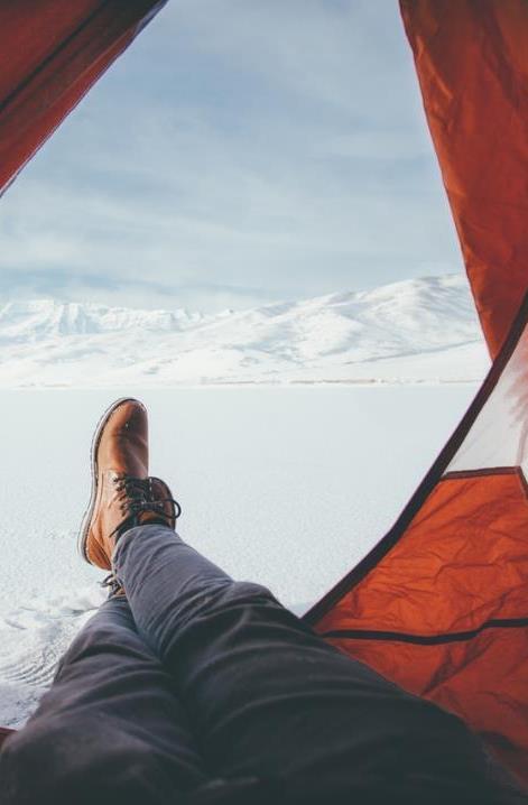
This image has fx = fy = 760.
The boot sole located at [95, 473] — depth? Use centimetres.
Approx. 133 cm.
Please determine whether the brown leather boot located at [121, 483] is closer to the camera than the spot at [513, 656]. Return a boolean.
False
What's the straight distance from the brown leather boot located at [121, 483] over to the boot sole located at [95, 473]? Use centimetres.
Approx. 12 cm.
